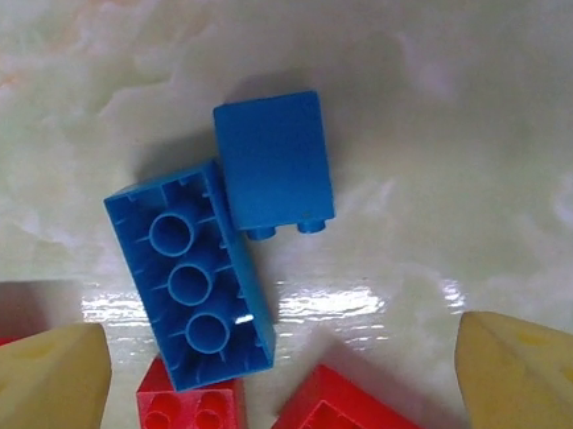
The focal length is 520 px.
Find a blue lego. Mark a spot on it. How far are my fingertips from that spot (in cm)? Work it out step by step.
Where the fingertips would meet: at (281, 342), depth ≈ 9.3 cm
Blue lego: at (190, 264), depth ≈ 15.0 cm
Forward = object depth - fingertip depth = 15.0 - 9.3 = 5.7 cm
Right of the fingertips ≈ -2.5 cm
Down from the fingertips ≈ 0.0 cm
Distance = √(forward² + right² + down²) = √(5.7² + (-2.5)² + 0.0²) = 6.2 cm
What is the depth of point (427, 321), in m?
0.172
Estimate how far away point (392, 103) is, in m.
0.164
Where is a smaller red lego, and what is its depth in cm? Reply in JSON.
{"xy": [198, 423], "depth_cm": 16.0}
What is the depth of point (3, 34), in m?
0.170
